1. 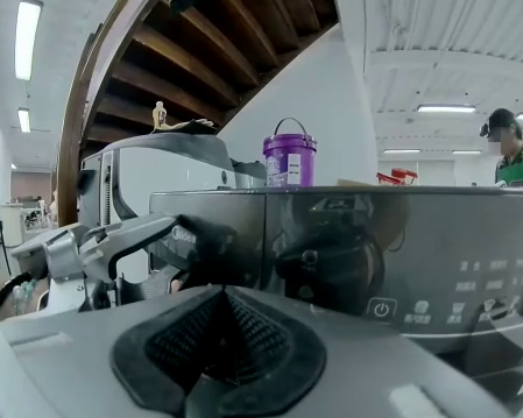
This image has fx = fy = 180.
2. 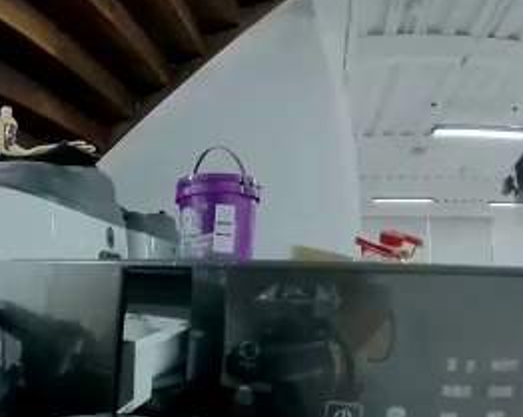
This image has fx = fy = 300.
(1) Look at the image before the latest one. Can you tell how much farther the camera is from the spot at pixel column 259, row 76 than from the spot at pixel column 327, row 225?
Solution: 1.376m
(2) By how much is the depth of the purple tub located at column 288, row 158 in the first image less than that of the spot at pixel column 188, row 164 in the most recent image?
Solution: 1.255m
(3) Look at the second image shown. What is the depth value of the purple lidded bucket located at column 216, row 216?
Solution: 0.545m
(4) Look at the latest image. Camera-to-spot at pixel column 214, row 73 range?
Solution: 1.805m
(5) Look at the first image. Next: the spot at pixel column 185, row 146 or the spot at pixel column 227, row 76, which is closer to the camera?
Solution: the spot at pixel column 185, row 146
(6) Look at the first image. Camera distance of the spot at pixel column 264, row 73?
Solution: 1.484m
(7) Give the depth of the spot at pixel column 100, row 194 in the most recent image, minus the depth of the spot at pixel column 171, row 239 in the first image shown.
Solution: 0.430m
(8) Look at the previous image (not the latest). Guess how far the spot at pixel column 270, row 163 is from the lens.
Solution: 0.519m
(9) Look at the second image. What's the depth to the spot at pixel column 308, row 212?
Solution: 1.735m
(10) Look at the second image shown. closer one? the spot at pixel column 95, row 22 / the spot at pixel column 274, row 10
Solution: the spot at pixel column 95, row 22
